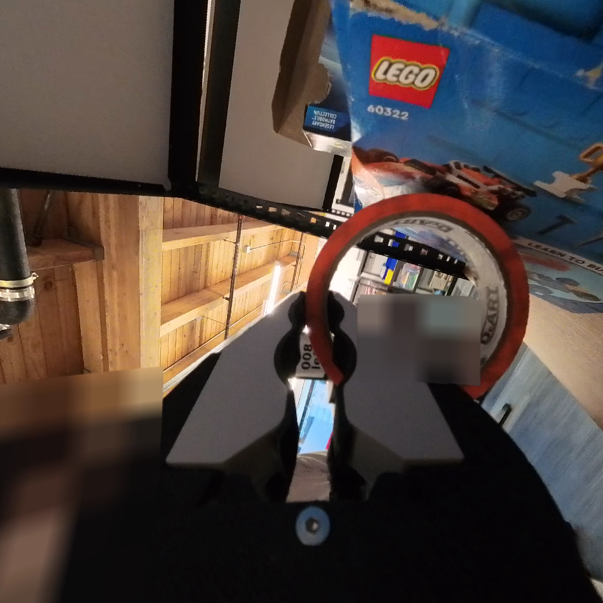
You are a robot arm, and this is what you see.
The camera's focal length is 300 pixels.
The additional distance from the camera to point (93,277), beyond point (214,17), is 1747 millimeters.
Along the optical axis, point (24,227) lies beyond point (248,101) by 1162 millimeters.
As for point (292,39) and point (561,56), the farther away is point (292,39).
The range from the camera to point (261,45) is 769 millimeters.
